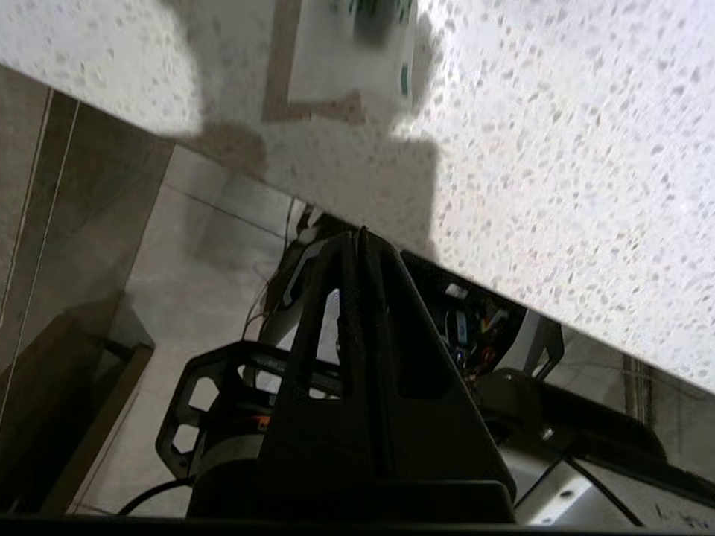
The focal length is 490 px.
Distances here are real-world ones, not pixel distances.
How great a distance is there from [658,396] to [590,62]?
1.476m

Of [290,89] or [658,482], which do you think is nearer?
[290,89]

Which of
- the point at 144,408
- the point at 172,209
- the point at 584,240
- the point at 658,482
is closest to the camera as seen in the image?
the point at 584,240

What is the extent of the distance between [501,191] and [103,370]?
1.313 m

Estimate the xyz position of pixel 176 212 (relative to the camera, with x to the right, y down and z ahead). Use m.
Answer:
(-0.428, -0.130, 1.106)

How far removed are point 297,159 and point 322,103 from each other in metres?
0.025

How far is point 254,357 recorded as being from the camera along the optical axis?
0.340 metres

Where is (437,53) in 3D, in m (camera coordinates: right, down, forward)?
(0.030, -0.082, 0.189)

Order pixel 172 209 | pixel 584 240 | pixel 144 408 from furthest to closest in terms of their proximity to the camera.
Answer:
pixel 144 408 > pixel 172 209 > pixel 584 240

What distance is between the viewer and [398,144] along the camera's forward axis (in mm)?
204

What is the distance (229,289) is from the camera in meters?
1.211

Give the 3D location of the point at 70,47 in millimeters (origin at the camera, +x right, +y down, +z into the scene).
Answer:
(-112, -86, 179)

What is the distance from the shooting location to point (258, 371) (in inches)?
13.48

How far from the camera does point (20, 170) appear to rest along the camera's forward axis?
0.448 metres

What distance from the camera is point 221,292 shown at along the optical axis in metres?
1.212

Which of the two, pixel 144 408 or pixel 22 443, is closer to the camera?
pixel 22 443

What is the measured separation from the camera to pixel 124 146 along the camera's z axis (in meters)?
0.698

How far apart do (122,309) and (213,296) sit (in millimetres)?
245

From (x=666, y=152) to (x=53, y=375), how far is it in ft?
3.254

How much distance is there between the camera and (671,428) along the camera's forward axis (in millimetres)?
1453

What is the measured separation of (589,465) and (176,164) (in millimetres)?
969

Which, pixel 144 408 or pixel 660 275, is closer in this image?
pixel 660 275

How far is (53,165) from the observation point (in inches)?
19.32
